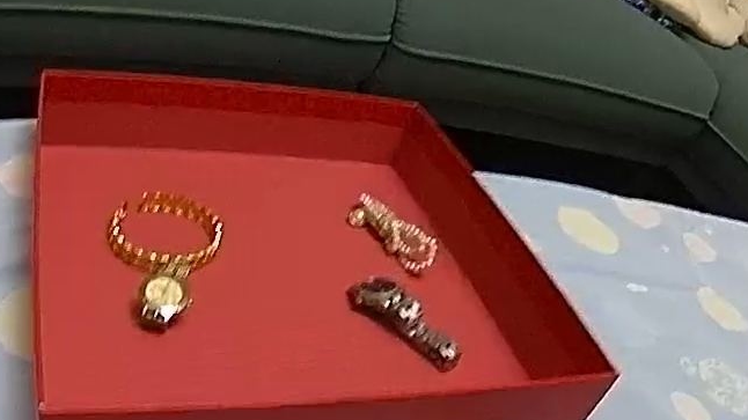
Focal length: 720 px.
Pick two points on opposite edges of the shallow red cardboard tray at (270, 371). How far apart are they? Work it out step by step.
Physical size ≈ 24.6 cm
Edges: (34, 283), (536, 260)
Size in the image = √((536 - 34)² + (283 - 260)²) = 503 px
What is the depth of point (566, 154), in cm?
134.4
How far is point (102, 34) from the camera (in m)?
0.82
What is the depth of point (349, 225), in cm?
41.3
